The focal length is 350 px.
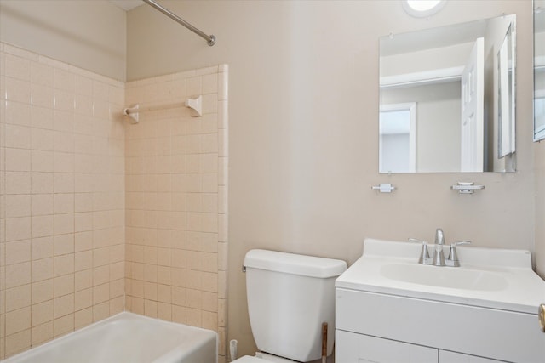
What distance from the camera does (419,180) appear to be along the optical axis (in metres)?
1.53

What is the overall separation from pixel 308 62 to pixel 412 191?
81 centimetres

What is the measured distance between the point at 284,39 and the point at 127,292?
1.86 metres

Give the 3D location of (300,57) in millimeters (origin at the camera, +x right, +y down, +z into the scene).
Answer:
(141, -634, 1780)

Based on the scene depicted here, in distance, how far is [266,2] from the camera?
6.09 ft

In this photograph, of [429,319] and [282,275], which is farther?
[282,275]

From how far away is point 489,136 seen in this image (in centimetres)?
141

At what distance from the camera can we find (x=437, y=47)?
1500 millimetres

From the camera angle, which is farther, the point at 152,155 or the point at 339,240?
the point at 152,155

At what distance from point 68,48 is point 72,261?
121 centimetres

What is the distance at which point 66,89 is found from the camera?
197cm

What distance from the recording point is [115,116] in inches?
89.4

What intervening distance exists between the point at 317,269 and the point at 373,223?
0.35m

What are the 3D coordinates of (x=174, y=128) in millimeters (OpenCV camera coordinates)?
(-592, -320, 2117)

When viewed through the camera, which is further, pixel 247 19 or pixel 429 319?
pixel 247 19

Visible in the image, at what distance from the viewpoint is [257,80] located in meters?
1.88

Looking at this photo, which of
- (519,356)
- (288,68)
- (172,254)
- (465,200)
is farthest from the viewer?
(172,254)

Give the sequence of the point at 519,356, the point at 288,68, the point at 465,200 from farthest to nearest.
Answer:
the point at 288,68 → the point at 465,200 → the point at 519,356

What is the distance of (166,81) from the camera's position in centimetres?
217

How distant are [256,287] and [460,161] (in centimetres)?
107

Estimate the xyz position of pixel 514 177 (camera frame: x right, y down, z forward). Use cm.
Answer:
(96, -2, 138)

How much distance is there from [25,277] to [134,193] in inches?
29.4

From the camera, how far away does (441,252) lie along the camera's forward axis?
55.7 inches
